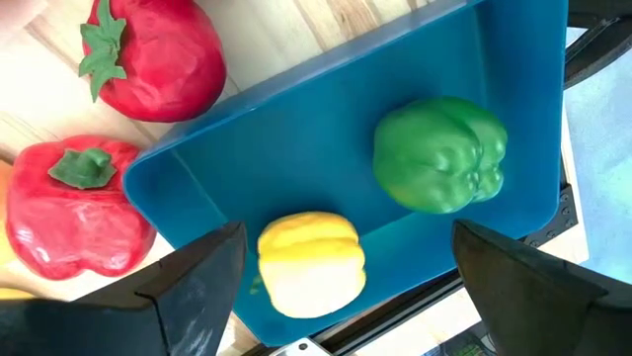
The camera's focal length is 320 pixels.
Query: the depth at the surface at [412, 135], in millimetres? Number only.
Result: 198
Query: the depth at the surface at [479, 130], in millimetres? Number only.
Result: 193
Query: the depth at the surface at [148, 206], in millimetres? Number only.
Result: 177
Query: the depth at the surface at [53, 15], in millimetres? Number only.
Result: 176
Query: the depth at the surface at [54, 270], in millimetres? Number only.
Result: 180
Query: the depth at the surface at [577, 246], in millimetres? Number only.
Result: 379
